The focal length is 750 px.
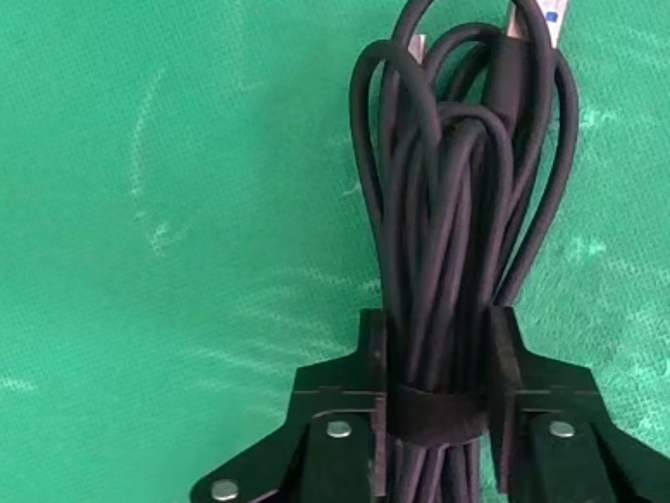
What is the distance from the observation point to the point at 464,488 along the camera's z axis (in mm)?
157

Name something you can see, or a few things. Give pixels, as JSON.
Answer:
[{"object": "data cable", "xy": [448, 192]}]

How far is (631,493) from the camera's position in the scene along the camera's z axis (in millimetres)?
103

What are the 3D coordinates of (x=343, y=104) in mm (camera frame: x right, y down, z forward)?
(2, -31, 166)

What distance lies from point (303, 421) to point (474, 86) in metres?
0.080

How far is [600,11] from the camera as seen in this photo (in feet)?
0.531

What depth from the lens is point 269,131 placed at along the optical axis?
16.8 cm

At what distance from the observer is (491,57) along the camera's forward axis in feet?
0.502

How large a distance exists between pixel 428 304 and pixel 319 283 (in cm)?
3.0

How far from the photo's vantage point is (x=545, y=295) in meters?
0.172

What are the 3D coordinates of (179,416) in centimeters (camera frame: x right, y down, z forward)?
(-3.6, 3.9, 17.6)

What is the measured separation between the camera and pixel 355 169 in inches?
6.57

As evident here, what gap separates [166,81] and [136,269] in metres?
0.042

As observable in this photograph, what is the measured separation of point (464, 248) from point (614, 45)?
0.189ft

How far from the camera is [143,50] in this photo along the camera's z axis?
168 mm
